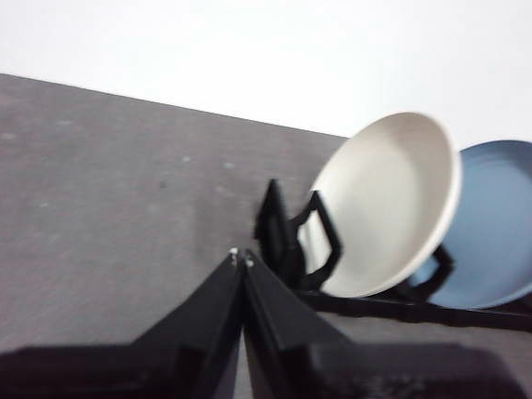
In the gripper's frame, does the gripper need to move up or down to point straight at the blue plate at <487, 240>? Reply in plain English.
It's down.

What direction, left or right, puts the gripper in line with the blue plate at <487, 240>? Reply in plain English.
The blue plate at <487, 240>? right.

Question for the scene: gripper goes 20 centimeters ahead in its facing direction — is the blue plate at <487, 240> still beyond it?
yes

